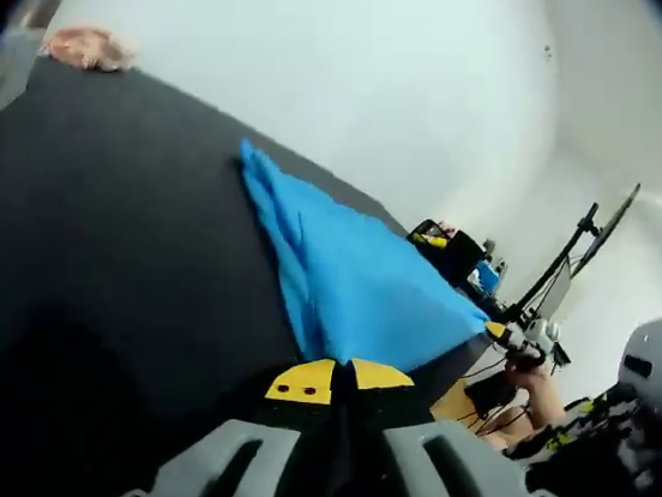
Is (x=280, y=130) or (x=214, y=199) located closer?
(x=214, y=199)

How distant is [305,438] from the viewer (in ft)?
0.192

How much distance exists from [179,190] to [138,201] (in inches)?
1.75

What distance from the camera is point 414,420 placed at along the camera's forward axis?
0.204 ft

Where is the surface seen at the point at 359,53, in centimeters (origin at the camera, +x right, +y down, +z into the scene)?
(7.5, -55.7, 56.8)

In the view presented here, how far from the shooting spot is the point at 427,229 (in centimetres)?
81.4

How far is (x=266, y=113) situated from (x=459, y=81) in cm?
76.5

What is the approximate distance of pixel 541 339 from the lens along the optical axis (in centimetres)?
36.6

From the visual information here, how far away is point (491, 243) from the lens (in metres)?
2.040

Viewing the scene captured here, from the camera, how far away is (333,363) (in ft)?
0.356

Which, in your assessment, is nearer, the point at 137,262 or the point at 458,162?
the point at 137,262

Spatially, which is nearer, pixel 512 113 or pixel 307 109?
pixel 307 109

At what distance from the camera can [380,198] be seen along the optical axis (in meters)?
1.028

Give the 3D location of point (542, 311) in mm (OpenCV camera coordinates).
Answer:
(792, 238, 687)

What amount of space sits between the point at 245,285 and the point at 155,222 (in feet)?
0.225

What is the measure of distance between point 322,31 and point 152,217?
0.659 m

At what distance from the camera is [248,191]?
0.256m
